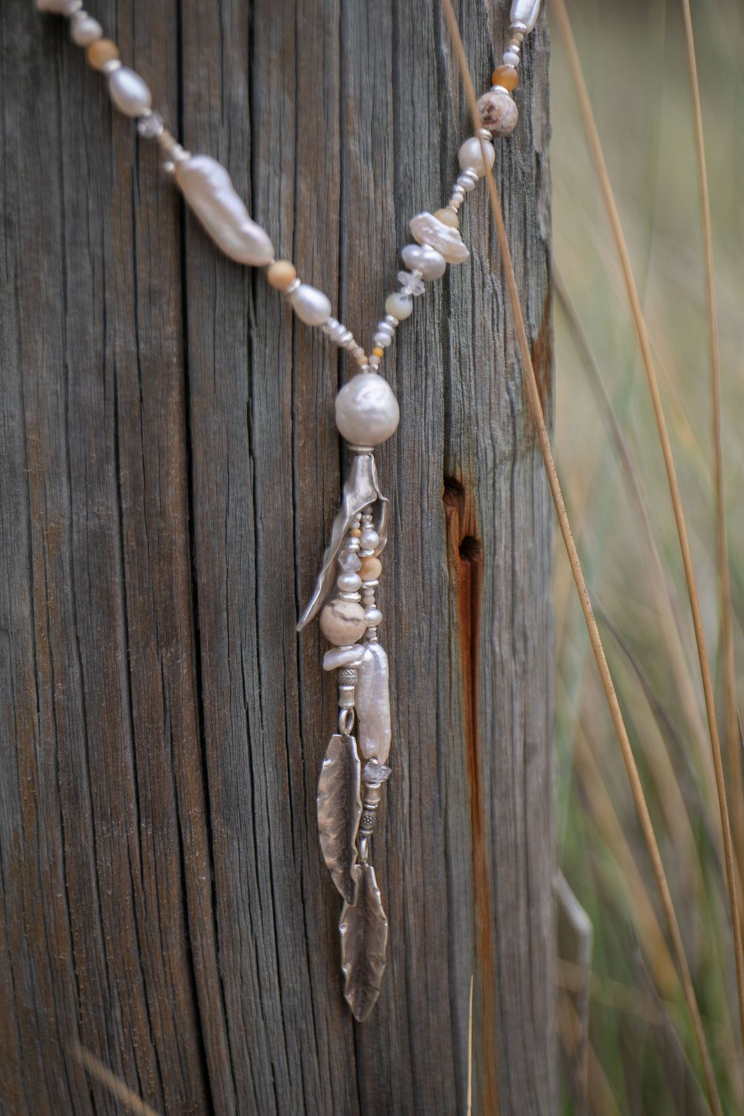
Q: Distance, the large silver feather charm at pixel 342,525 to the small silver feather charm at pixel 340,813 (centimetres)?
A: 5.5
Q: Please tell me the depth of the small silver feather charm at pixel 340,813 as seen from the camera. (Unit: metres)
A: 0.177
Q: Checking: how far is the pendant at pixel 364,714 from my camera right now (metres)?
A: 0.174
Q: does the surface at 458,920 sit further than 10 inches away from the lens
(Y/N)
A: N
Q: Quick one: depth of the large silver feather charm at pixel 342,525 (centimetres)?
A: 16.6
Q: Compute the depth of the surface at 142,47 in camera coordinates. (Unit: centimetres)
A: 14.9
